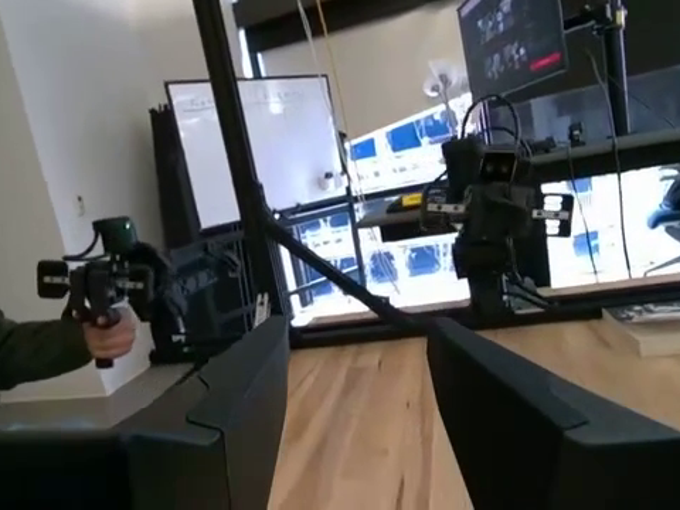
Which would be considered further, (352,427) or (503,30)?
(503,30)

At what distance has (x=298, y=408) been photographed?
57.6cm

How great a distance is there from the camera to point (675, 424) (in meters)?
0.426

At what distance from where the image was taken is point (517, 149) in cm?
57.7

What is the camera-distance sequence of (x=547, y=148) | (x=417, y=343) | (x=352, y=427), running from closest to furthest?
(x=352, y=427) < (x=417, y=343) < (x=547, y=148)

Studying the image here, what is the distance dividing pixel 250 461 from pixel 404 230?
106.5 centimetres

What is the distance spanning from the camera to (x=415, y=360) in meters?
0.661

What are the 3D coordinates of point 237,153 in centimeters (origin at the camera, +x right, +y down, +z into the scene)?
(-16.8, -16.5, 74.4)

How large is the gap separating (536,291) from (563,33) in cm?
72.6

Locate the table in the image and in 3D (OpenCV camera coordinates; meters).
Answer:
(346, 411), at (0.007, 0.187, 0.548)

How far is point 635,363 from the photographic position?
0.541m

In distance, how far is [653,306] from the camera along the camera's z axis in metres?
0.645

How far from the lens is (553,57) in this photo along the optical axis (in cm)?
114.8

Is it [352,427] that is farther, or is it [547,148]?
[547,148]

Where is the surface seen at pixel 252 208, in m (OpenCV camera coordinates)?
(-0.145, -0.076, 0.756)

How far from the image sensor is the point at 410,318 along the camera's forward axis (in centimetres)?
75.9

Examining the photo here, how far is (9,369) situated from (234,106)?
516 millimetres

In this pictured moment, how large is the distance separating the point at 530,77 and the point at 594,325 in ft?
2.677
